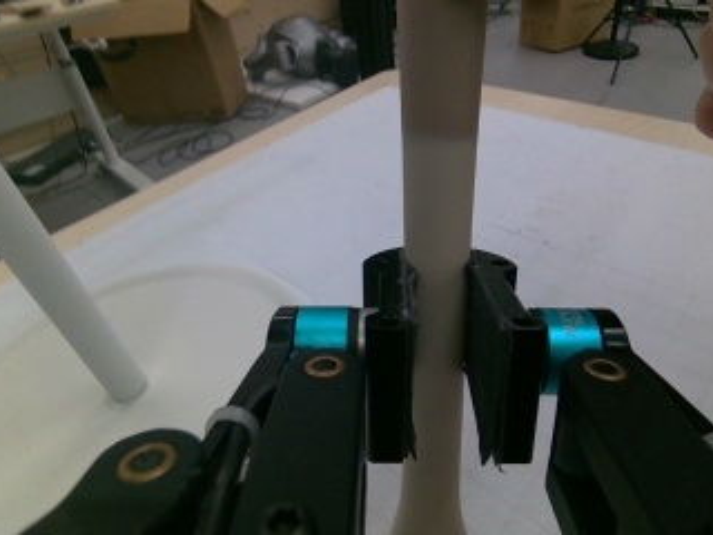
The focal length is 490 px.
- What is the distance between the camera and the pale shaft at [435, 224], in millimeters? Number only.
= 91
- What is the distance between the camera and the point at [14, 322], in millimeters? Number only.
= 344
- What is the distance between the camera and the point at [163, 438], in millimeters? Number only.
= 62
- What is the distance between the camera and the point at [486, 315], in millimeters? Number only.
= 84
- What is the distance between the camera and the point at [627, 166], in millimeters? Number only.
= 407
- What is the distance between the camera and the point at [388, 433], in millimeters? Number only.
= 83
